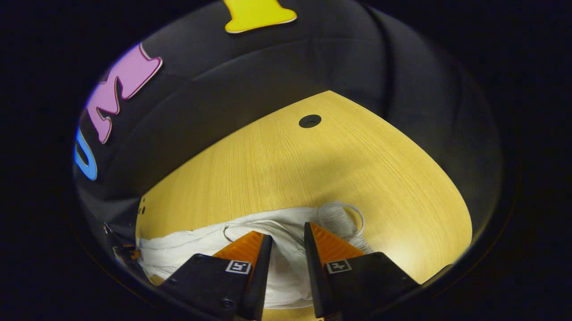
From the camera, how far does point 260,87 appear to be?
1.061 ft

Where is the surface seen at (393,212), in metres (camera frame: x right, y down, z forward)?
(0.131, 0.068, 0.132)

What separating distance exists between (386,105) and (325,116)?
242 mm

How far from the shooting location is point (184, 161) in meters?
0.422

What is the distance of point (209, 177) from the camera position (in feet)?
1.074

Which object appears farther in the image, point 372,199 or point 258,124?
point 258,124

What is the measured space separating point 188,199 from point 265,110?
0.361 meters

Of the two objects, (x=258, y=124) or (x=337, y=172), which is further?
(x=258, y=124)

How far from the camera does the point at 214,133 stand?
1.290 feet

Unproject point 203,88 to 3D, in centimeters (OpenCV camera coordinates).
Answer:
(-20.4, -20.8, 25.9)

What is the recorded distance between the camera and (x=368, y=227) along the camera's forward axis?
0.448 feet

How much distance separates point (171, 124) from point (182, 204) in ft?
0.839

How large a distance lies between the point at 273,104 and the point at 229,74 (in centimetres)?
16.7

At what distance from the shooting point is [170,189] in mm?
383

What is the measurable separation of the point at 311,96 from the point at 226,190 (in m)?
0.379

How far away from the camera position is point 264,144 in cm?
32.2

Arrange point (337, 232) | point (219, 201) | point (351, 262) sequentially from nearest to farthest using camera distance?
point (351, 262) → point (337, 232) → point (219, 201)

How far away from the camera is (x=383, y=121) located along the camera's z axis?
0.225 metres

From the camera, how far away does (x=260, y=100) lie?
361 mm

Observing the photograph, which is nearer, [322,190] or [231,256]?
[231,256]

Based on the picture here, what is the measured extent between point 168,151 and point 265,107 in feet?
1.172

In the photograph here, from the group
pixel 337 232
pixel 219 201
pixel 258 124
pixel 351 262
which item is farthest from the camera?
pixel 258 124

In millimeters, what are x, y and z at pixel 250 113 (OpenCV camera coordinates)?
(-106, -169, 387)
